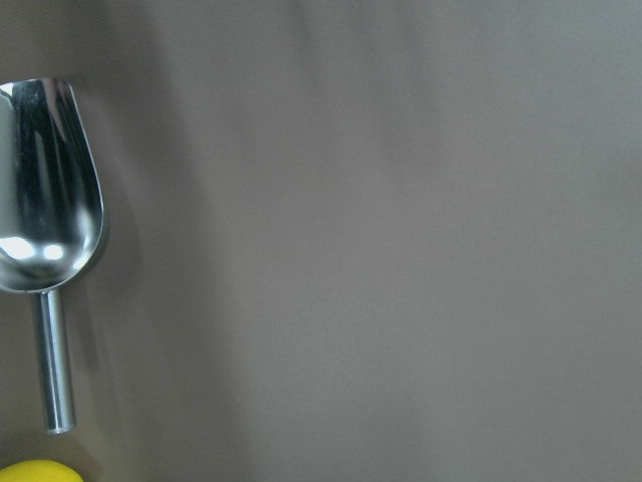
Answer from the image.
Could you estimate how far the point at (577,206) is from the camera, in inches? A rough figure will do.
14
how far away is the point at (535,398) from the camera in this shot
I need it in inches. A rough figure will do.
14
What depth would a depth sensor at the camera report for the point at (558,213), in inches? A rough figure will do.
14
